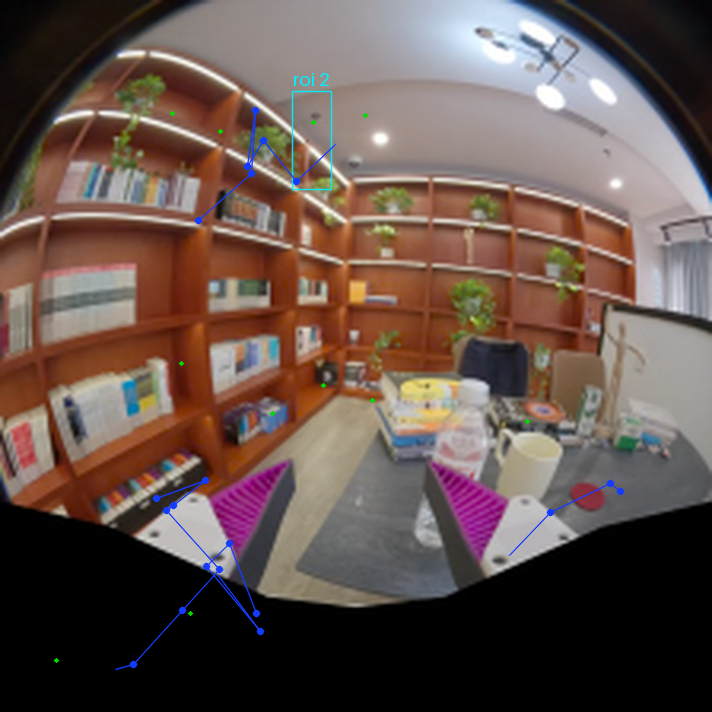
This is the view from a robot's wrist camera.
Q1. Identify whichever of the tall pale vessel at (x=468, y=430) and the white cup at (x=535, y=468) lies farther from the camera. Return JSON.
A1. {"value": "white cup"}

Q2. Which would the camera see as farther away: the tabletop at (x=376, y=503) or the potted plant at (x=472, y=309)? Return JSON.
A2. {"value": "potted plant"}

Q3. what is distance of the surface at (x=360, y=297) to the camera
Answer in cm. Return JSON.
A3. {"value_cm": 267.9}

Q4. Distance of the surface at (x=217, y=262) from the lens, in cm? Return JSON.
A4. {"value_cm": 148.6}

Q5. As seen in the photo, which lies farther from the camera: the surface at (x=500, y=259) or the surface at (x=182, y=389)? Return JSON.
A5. {"value": "surface at (x=500, y=259)"}

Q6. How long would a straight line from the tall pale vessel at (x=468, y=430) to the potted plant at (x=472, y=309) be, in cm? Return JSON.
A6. {"value_cm": 223.3}

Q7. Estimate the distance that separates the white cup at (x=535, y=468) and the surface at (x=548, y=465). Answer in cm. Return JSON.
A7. {"value_cm": 2.0}

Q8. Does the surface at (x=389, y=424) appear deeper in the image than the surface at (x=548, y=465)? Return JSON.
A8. {"value": true}

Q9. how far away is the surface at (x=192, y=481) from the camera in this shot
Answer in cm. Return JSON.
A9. {"value_cm": 117.5}

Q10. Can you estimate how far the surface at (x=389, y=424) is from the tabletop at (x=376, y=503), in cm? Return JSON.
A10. {"value_cm": 20.8}

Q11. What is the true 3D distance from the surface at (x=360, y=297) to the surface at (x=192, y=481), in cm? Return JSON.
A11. {"value_cm": 215.4}

